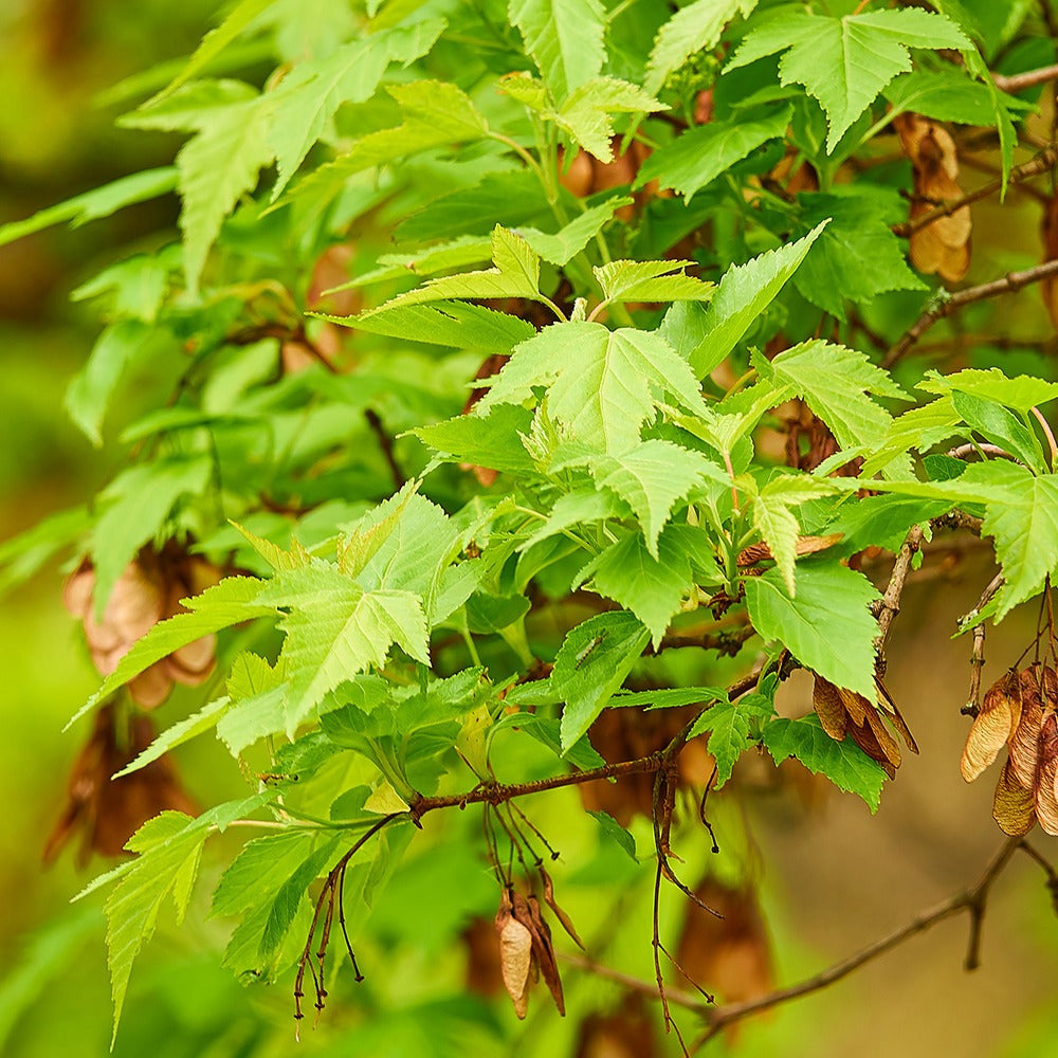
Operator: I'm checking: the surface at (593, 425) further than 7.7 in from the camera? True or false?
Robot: True
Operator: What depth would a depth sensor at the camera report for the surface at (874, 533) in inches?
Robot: 16
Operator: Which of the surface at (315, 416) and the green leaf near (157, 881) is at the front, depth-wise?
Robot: green leaf near (157, 881)
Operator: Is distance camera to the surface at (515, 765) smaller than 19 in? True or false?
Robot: False
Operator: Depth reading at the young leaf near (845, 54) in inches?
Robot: 18
